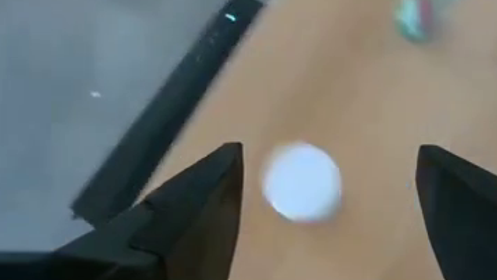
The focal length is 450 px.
How far must the jaws travel forward to reach the level of the white cap located at (302, 180)? No need to be exact.
Answer: ~8 cm.
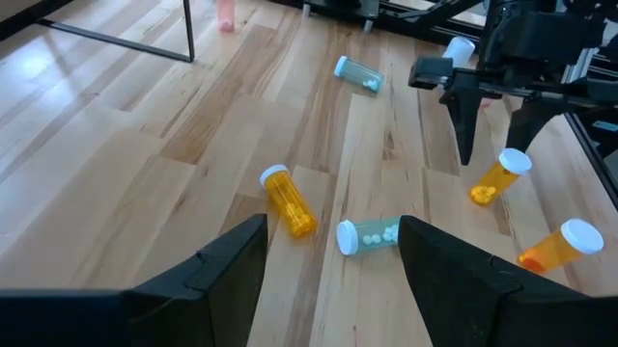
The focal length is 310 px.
How far must the jaws travel forward to reach the level of the toppled teal bottle located at (368, 234)? No need to be exact.
Answer: ~13 cm.
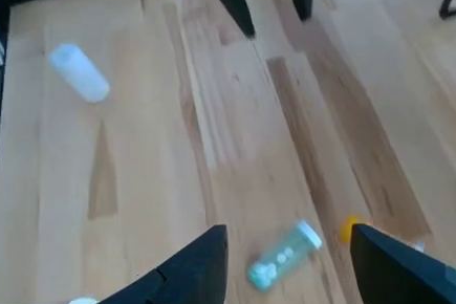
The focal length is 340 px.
How far must the jaws travel forward to reach the level of the green bottle? No need to be exact.
Answer: ~15 cm.
